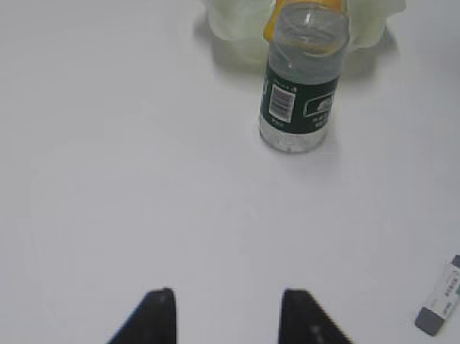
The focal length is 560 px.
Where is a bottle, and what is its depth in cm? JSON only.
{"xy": [309, 40], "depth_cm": 39.9}
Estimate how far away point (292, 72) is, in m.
0.42
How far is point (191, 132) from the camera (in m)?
0.49
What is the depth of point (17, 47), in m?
0.56
